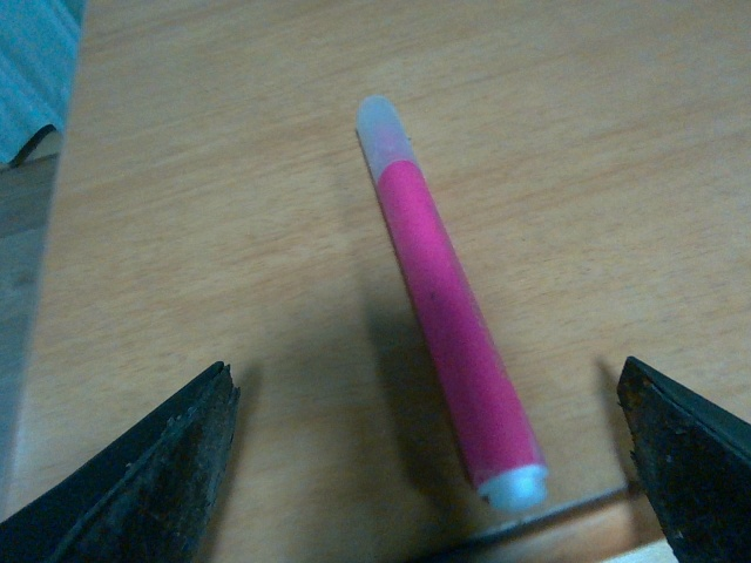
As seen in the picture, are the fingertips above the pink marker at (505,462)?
Yes

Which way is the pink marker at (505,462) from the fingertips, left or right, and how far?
Right by 0.7 inches

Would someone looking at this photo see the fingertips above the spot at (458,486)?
Yes

